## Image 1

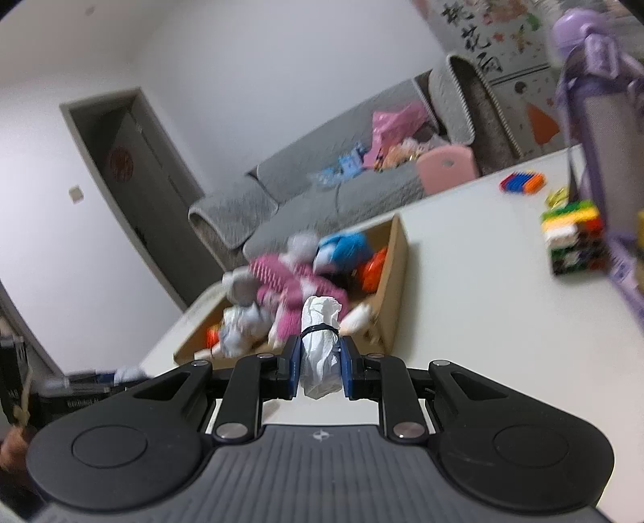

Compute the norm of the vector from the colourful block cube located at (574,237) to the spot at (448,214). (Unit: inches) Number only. 10.5
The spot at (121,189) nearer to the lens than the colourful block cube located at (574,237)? nope
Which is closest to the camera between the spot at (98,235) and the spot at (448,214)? spot at (448,214)
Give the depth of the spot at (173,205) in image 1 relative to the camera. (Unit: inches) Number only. 82.4
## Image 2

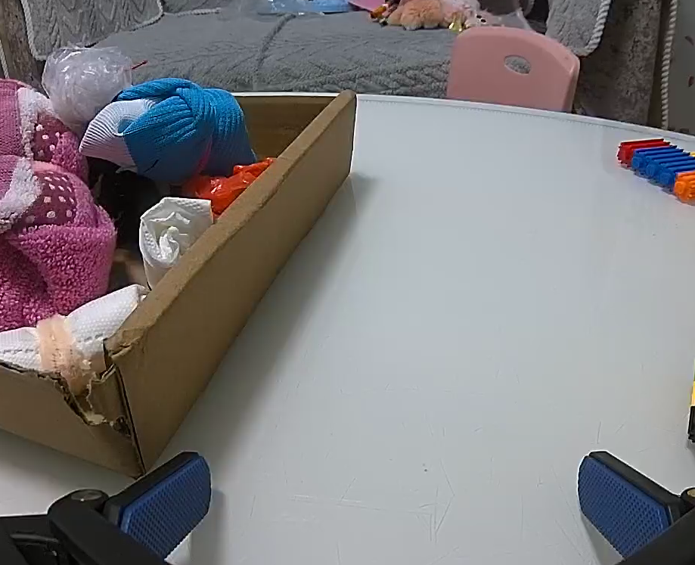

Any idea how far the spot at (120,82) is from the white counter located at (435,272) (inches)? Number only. 6.4
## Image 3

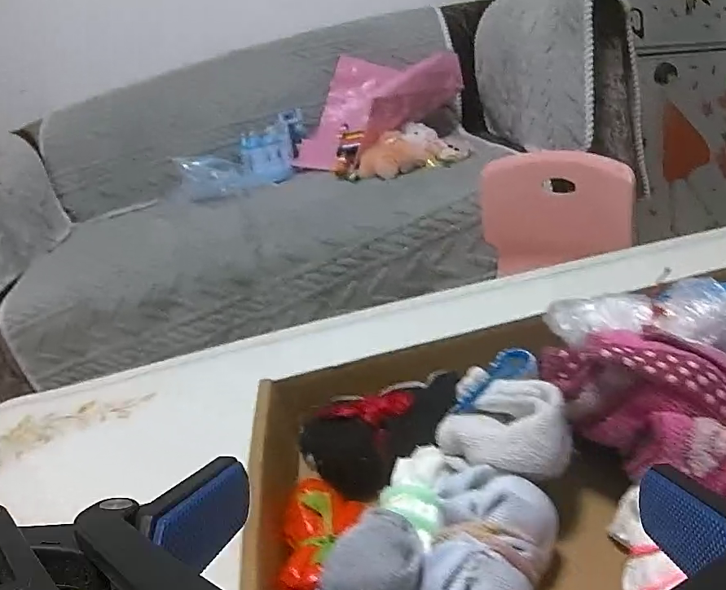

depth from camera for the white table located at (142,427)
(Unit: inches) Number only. 16.9
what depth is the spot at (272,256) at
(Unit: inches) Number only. 43.2
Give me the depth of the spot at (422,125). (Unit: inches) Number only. 51.8
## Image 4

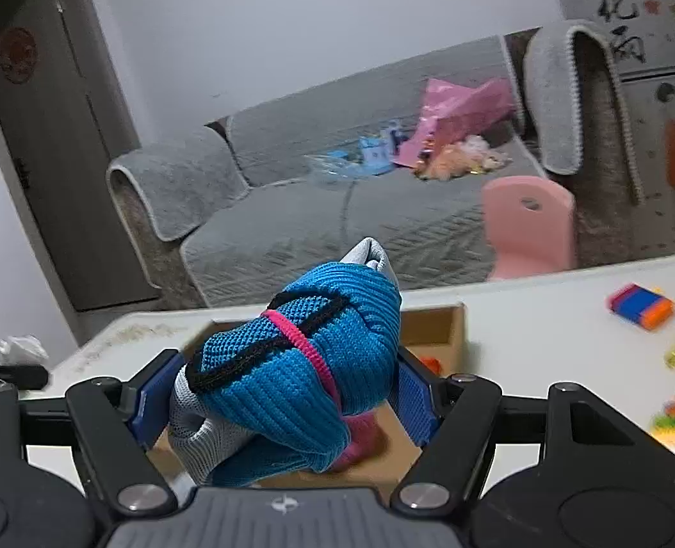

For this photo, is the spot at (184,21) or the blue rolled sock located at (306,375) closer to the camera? blue rolled sock located at (306,375)
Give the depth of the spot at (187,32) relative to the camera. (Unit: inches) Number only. 70.4
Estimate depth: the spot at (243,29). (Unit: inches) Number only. 68.0
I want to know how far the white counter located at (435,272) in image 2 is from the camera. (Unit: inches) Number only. 9.1
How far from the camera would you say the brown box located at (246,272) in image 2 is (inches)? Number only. 7.5
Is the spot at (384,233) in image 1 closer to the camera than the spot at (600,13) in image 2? yep
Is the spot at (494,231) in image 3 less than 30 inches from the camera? nope
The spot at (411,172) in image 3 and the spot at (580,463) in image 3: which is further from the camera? spot at (411,172) in image 3
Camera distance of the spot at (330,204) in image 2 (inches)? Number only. 11.3
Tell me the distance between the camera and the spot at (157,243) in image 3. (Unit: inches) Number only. 47.5
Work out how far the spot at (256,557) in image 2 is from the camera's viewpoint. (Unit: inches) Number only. 5.1
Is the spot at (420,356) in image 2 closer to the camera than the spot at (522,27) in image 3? yep
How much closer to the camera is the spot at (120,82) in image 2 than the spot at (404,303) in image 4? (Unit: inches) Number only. 13.9
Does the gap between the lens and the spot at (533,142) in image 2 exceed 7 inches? yep
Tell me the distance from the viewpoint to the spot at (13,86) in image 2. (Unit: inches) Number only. 8.5
